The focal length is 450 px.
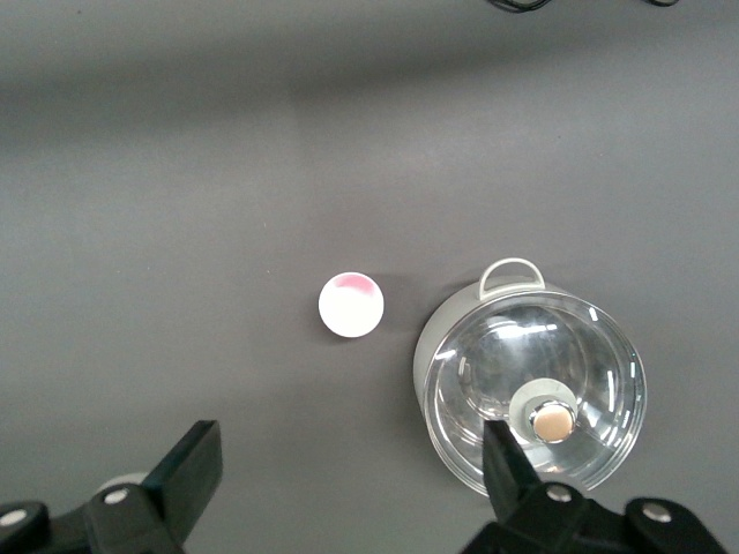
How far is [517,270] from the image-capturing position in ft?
1.95

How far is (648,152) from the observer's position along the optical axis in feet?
1.90

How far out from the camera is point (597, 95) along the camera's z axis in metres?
0.57

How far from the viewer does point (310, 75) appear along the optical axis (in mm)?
577

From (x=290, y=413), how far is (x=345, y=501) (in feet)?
0.50

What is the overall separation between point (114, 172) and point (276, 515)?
52.9 cm

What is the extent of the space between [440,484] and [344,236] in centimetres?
37.5

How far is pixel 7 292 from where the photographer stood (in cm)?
61.3

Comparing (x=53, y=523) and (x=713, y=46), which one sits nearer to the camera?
(x=53, y=523)

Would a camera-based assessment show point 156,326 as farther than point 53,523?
Yes

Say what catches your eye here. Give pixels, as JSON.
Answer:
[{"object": "glass lid", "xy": [534, 394]}]

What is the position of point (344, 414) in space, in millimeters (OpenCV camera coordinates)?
(-39, 190, 624)

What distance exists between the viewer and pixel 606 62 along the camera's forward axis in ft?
1.87

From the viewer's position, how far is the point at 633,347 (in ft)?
1.55

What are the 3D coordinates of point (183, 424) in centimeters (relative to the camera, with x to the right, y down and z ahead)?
(-26.8, 20.6, 62.8)

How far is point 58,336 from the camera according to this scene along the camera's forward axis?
618 millimetres

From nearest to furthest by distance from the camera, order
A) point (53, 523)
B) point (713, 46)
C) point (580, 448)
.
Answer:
point (53, 523), point (580, 448), point (713, 46)

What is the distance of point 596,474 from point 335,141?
501 millimetres
